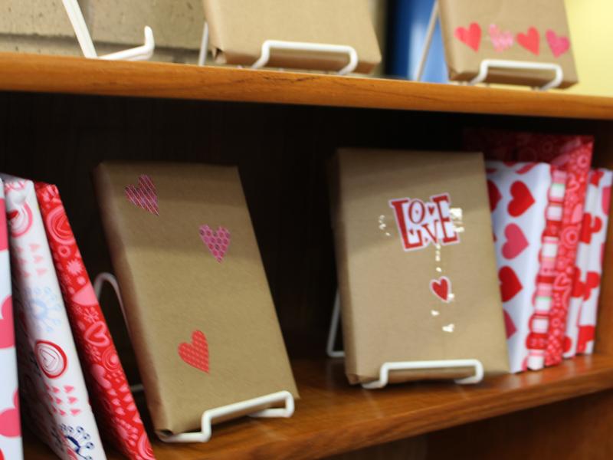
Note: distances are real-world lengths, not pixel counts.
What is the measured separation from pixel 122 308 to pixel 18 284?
0.14 m

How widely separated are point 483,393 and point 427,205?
0.25 m

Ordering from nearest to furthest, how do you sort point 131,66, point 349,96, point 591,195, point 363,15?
point 131,66
point 349,96
point 363,15
point 591,195

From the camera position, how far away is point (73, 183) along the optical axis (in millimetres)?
1041

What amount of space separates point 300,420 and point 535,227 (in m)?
0.44

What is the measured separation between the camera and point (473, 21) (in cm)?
103

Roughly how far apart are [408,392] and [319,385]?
0.38 feet

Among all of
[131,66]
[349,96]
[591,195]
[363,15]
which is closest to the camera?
[131,66]

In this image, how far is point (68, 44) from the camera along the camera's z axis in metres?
1.02

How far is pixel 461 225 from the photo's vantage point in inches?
41.1

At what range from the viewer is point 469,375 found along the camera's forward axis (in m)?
1.02

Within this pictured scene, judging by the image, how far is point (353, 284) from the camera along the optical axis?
972 millimetres

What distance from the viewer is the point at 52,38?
1010 millimetres

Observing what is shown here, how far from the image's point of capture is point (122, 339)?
3.66 ft

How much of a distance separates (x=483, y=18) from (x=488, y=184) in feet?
0.81

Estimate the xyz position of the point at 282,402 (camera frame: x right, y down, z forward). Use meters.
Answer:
(-0.03, 0.19, 0.88)

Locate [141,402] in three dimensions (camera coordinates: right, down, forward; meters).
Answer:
(-0.19, 0.20, 0.92)

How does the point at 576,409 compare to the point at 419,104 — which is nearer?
the point at 419,104

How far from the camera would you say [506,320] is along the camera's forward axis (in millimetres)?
1126

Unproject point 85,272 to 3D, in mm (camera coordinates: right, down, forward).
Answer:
(-196, 38, 695)

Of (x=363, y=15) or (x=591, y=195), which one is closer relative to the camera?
(x=363, y=15)

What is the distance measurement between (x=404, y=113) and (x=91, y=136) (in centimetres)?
55

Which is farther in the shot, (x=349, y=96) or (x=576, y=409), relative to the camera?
(x=576, y=409)
